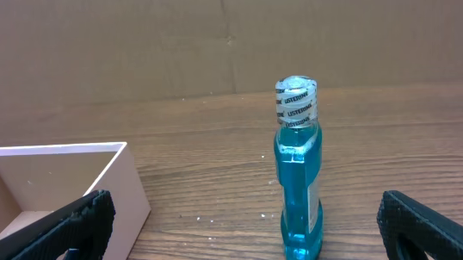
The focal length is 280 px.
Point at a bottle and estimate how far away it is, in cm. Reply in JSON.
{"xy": [299, 136], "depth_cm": 21.0}
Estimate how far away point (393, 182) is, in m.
0.343
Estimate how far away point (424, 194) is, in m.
0.319
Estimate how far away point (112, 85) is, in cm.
66.2
